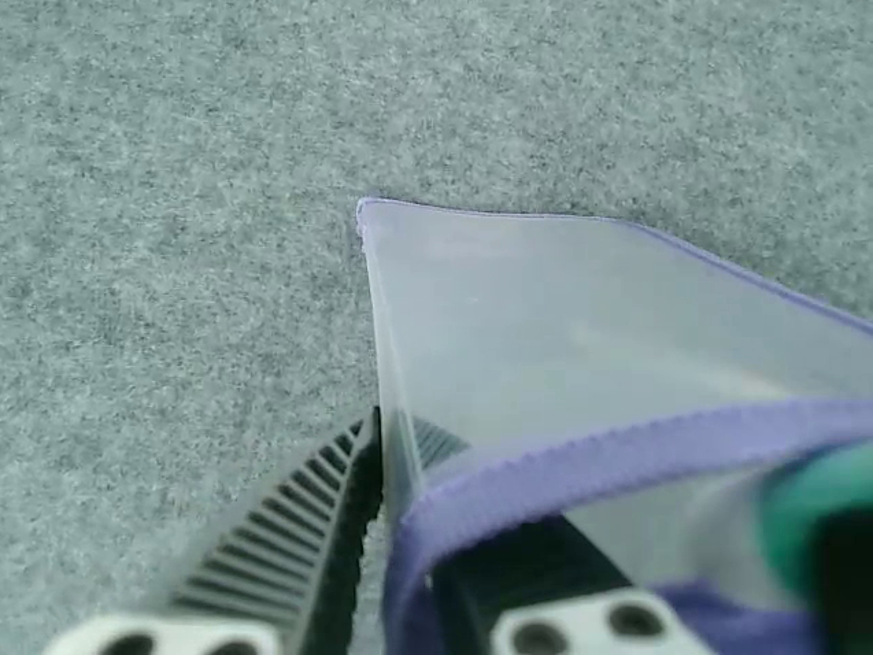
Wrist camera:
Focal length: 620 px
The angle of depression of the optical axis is 77 deg.
